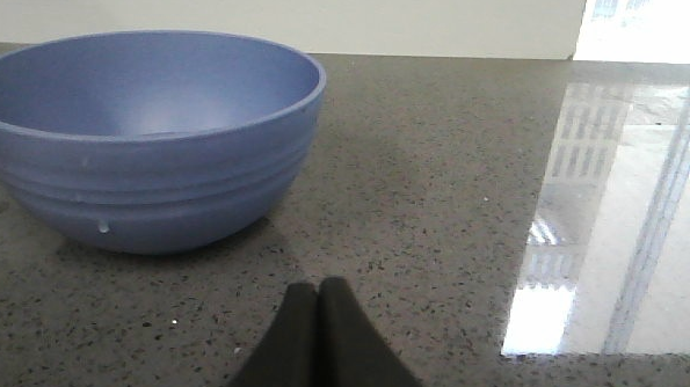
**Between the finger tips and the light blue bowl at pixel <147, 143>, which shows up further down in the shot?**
The finger tips are further down in the shot.

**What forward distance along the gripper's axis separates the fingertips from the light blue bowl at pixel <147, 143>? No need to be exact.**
Still 3 inches.

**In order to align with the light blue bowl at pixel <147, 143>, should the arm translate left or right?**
Left.

